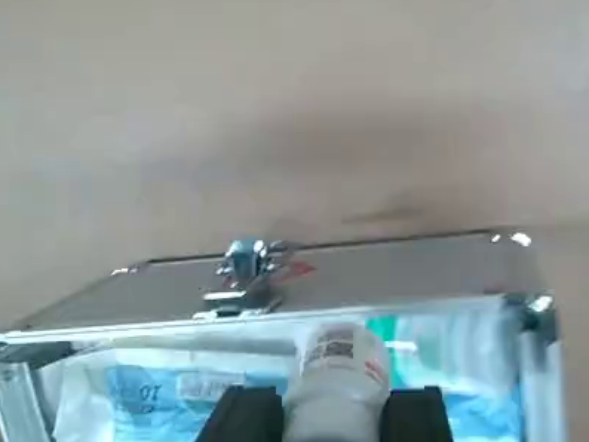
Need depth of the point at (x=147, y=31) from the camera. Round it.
35 cm
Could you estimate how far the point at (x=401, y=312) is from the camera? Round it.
22 cm
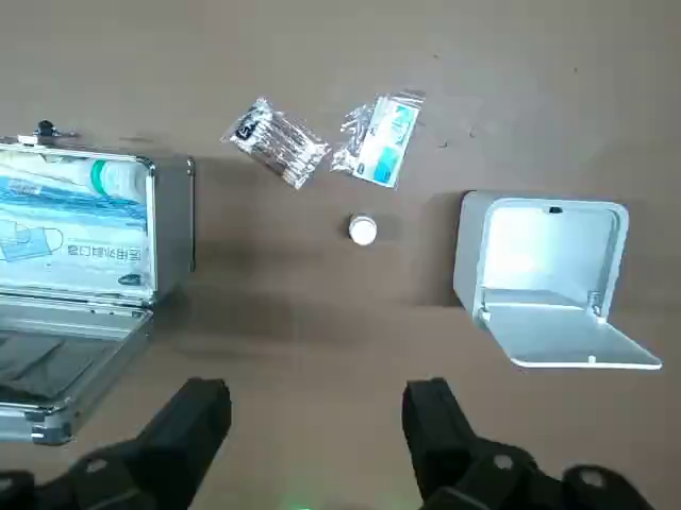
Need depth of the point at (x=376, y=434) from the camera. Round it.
62 cm
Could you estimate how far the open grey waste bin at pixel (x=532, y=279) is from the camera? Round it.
55 cm
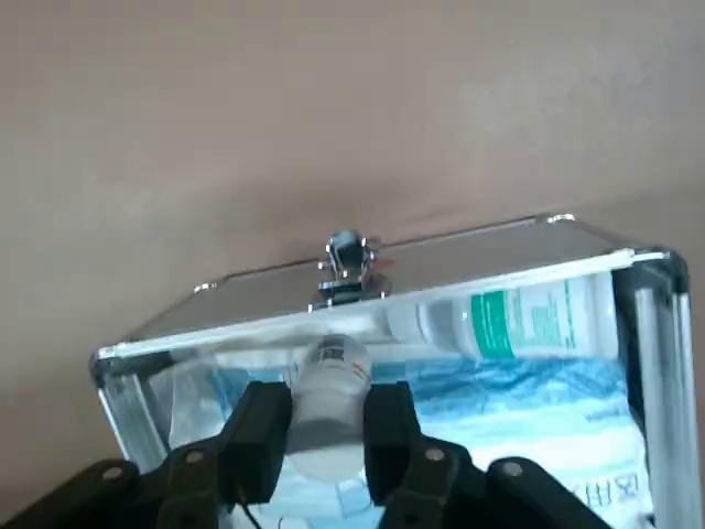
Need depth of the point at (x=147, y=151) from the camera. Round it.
29 cm
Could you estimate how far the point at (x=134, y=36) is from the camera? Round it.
27 cm
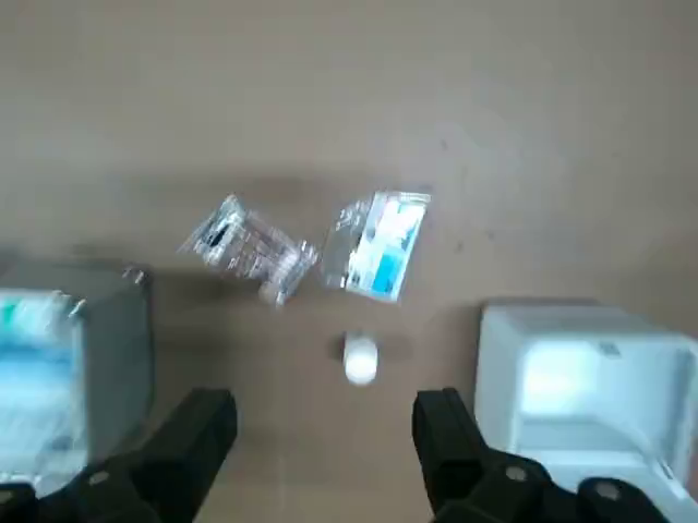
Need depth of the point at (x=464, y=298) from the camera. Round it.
46 cm
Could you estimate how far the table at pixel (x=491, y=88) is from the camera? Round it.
42 cm
